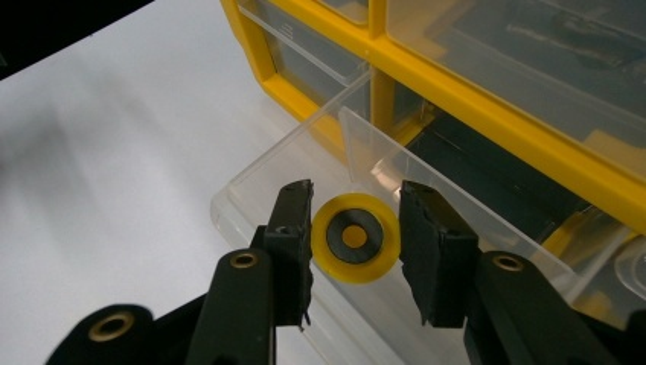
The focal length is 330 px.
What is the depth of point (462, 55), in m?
0.122
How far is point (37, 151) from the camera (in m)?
0.318
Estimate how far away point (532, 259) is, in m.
0.122
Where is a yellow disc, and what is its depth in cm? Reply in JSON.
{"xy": [366, 271], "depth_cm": 8.5}
